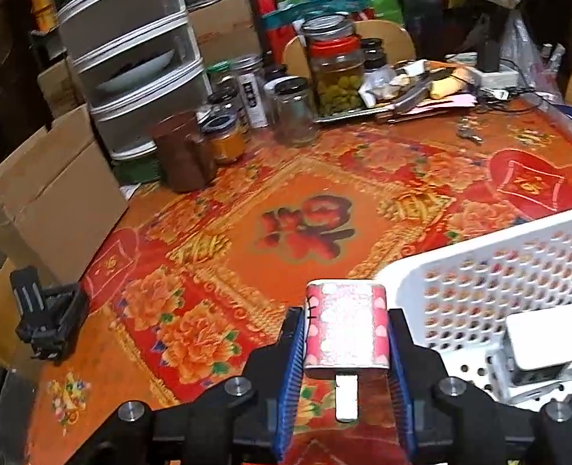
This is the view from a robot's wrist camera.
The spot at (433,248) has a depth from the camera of 356 mm.
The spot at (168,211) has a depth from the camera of 555 mm.
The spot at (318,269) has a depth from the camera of 383 mm.
